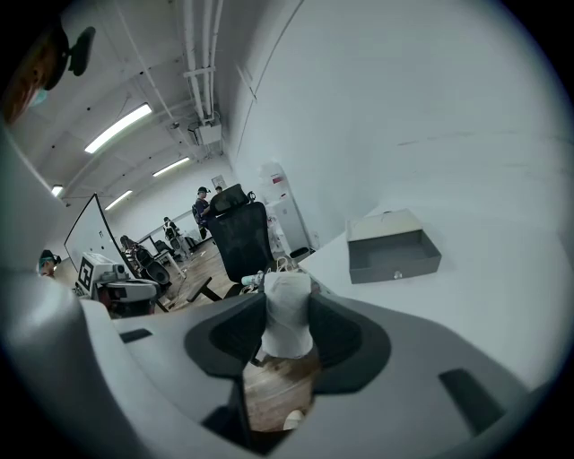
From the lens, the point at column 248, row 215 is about 0.93m away.
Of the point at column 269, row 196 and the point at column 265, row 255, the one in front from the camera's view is the point at column 265, row 255.
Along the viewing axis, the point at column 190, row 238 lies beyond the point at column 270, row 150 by 2.36m.
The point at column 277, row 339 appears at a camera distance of 0.10m.
